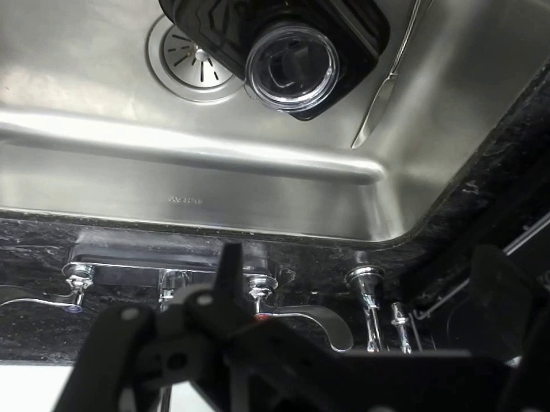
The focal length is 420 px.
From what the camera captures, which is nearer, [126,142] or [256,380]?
[256,380]

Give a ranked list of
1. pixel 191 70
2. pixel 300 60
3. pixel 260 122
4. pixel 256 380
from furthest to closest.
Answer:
1. pixel 260 122
2. pixel 191 70
3. pixel 300 60
4. pixel 256 380

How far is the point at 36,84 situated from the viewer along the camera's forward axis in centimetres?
47.4

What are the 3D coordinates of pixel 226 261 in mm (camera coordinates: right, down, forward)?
(-16, 19, 140)

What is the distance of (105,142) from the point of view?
53.0 cm

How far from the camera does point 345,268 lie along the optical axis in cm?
55.6

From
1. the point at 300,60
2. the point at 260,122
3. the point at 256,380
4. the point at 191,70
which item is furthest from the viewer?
the point at 260,122

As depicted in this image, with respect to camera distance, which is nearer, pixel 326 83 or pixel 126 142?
pixel 326 83

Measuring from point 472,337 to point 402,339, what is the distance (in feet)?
0.311

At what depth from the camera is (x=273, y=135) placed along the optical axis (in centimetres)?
54.1

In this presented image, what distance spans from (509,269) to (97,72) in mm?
457

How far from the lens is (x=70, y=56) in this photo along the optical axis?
0.447 m

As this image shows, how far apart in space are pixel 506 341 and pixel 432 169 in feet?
0.645

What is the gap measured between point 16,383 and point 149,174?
320mm

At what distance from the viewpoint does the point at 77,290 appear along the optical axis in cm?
50.3

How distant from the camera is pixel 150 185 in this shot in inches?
20.57

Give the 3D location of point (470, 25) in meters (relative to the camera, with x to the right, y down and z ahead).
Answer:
(0.193, -0.179, 0.413)

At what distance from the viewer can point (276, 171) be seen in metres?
0.581

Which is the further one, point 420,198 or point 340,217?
point 340,217

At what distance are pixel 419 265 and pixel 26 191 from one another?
0.482 meters

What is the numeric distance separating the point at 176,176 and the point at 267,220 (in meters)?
0.126

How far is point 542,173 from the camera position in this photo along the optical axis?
0.370 m

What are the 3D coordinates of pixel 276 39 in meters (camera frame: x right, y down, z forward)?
(0.001, -0.150, 0.378)
